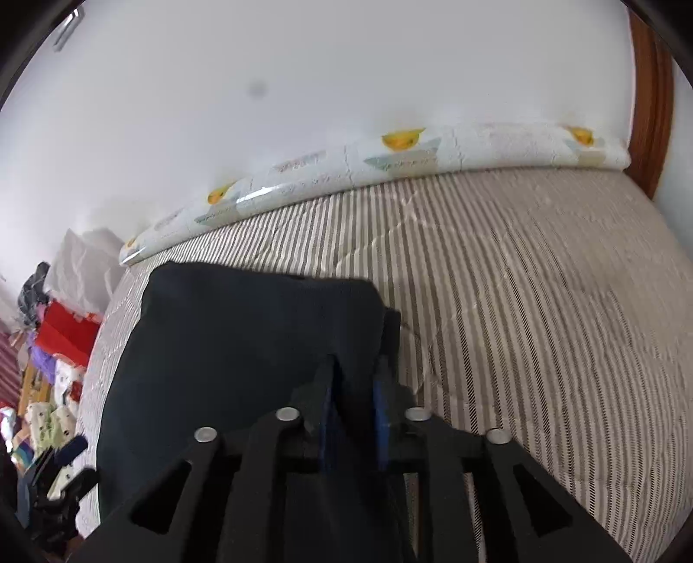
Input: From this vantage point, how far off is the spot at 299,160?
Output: The depth of the spot at 299,160 is 273 mm.
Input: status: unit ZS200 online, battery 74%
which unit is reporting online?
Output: The unit reporting online is ZS200.
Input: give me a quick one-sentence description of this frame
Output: A wrist camera view shows a black gripper over a dark piece of fabric on a padded surface, with a rolled-up printed sheet along the white wall and a pile of colourful items at the left.
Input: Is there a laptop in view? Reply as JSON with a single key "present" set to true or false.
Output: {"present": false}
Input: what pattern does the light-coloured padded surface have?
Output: It has thin dark stripes on a pale background.
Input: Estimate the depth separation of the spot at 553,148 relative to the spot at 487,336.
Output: The additional distance from the camera to the spot at 553,148, beyond the spot at 487,336, is 39 mm.
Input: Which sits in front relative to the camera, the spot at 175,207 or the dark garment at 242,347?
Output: In this photo, of the spot at 175,207 and the dark garment at 242,347, the one closer to the camera is the dark garment at 242,347.
